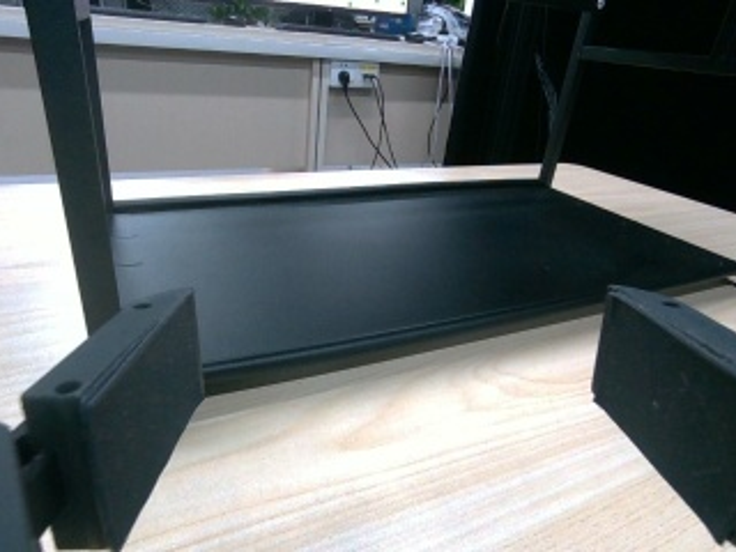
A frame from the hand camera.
Question: Pick the farther one: the spot at pixel 504,474 or the spot at pixel 205,146. Answer in a sentence.
Answer: As for the spot at pixel 504,474 and the spot at pixel 205,146, the farther away is the spot at pixel 205,146.

Question: Pick the farther one: the spot at pixel 394,323 or the spot at pixel 109,58. Answer in a sentence.
Answer: As for the spot at pixel 394,323 and the spot at pixel 109,58, the farther away is the spot at pixel 109,58.

Question: Pick the farther one: the spot at pixel 500,300 or the spot at pixel 401,516. Answer in a sentence.
Answer: As for the spot at pixel 500,300 and the spot at pixel 401,516, the farther away is the spot at pixel 500,300.

Question: What distance separates the spot at pixel 219,37 from the camera? Answer in a sentence.
Answer: The depth of the spot at pixel 219,37 is 50.6 in.

Question: distance the spot at pixel 219,37 and the spot at pixel 504,474
Answer in a sentence.
Answer: Going straight from the spot at pixel 219,37 to the spot at pixel 504,474 covers 54.4 in.

